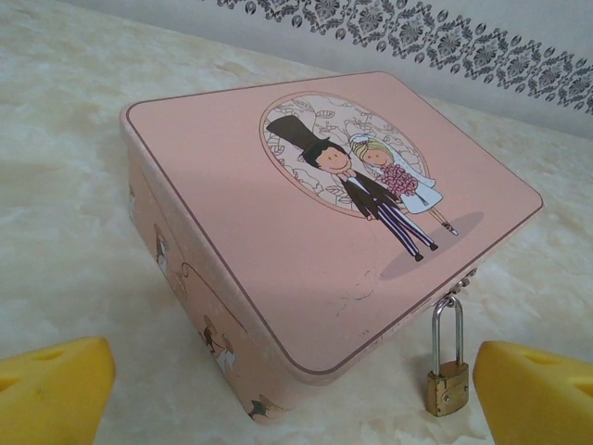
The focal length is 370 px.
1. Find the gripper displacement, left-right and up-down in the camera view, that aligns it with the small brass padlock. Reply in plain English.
9.3 centimeters right and 11.0 centimeters down to line up with the small brass padlock.
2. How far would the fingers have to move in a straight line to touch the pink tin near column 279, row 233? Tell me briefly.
About 8.6 centimeters from the pink tin.
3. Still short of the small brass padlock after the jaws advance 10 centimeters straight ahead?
No.
